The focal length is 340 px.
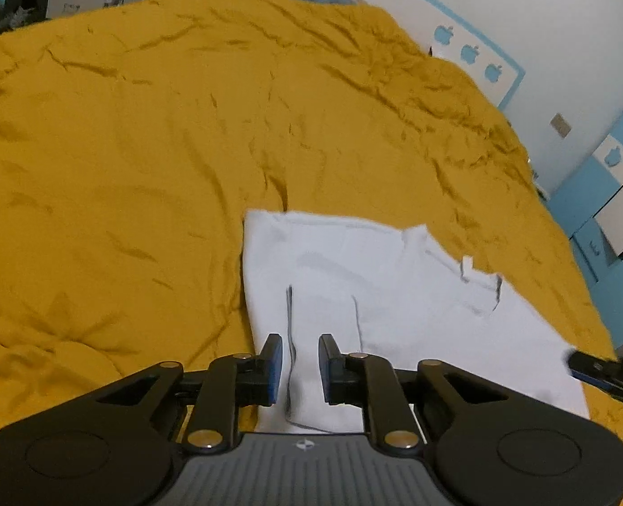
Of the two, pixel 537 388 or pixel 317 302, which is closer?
pixel 317 302

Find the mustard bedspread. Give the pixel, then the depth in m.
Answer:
(101,150), 0.238 m

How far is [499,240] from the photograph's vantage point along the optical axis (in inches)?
20.39

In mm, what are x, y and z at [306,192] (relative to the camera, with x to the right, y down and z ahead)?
(-5, -62, 337)

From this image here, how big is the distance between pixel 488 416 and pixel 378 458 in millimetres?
28

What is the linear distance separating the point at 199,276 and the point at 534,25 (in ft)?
6.462

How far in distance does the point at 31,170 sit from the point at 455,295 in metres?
0.423

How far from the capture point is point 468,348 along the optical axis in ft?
0.958

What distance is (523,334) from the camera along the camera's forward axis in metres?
0.366

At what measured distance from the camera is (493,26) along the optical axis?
3.971 feet

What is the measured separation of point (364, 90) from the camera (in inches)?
30.31

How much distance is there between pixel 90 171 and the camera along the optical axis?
21.9 centimetres

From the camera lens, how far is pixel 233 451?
0.055 meters

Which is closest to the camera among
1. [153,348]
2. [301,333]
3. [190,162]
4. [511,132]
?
[153,348]

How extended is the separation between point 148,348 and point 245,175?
7.52 inches

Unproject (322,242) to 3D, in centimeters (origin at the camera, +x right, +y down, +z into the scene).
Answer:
(0.9, -0.9, 28.5)

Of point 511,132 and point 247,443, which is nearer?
point 247,443

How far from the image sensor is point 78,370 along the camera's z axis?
137 mm
